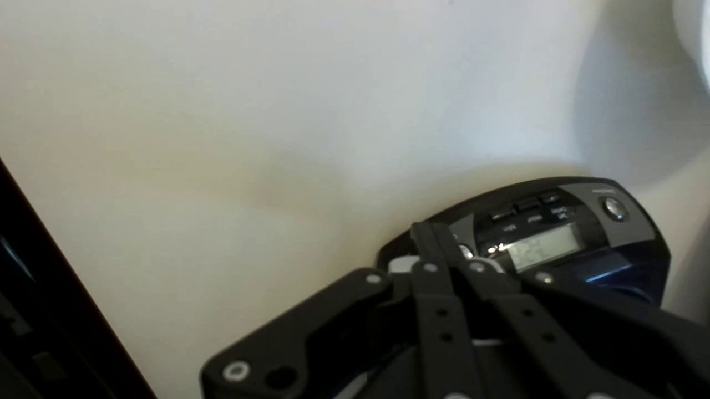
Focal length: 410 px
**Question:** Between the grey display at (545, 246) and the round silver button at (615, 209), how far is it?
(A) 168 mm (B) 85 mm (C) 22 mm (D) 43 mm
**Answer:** (D)

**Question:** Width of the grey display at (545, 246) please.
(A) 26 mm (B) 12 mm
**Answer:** (B)

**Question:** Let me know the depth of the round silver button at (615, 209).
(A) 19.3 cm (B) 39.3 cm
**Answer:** (A)

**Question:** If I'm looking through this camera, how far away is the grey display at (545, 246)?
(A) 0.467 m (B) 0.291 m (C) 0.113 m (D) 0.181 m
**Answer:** (D)

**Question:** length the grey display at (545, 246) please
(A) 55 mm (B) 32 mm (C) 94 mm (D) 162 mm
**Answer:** (B)

